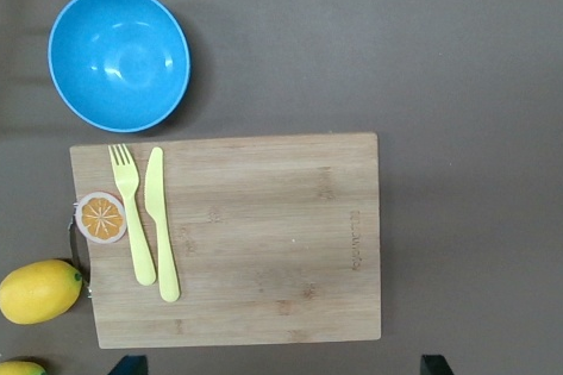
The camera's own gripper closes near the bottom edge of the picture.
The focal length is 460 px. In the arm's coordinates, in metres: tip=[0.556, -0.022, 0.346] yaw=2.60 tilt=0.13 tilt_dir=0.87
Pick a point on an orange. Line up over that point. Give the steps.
Orange: pixel (100, 214)
Spot straight below the gripper: (311, 179)
Gap right in the image: about -0.229 m
Gap up in the image: about -0.034 m
Image right, in the arm's axes = (cos(yaw), sin(yaw)) = (cos(2.60), sin(2.60)) = (-0.857, 0.516)
Image up, in the arm's axes = (-sin(yaw), cos(yaw)) = (-0.516, -0.857)
Move = gap right * image right + gap up * image up = -0.229 * (-0.857, 0.516) + (-0.034) * (-0.516, -0.857) = (0.214, -0.089) m
Goal = tip + move = (0.556, -0.022) + (0.214, -0.089) = (0.770, -0.111) m
Length of the move = sqrt(0.214^2 + (-0.089)^2) = 0.232 m
Already lined up (within 0.02 m)? 0.232 >= 0.02, so no
